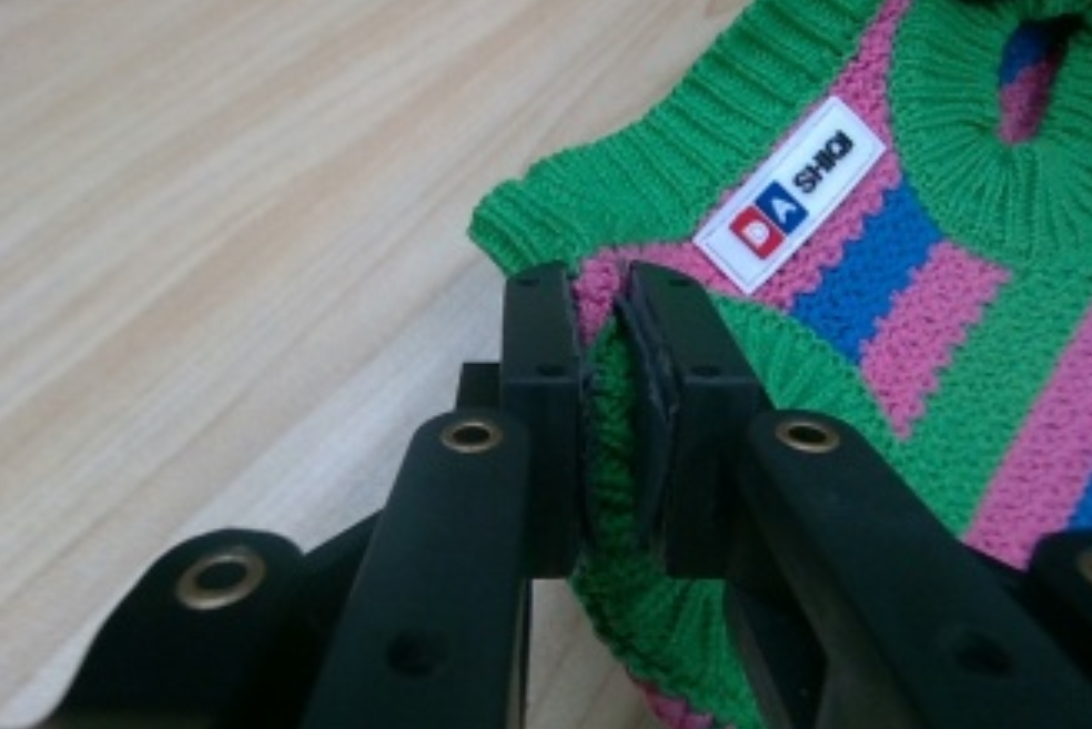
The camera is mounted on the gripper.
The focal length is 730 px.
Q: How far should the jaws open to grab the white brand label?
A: 0.014 m
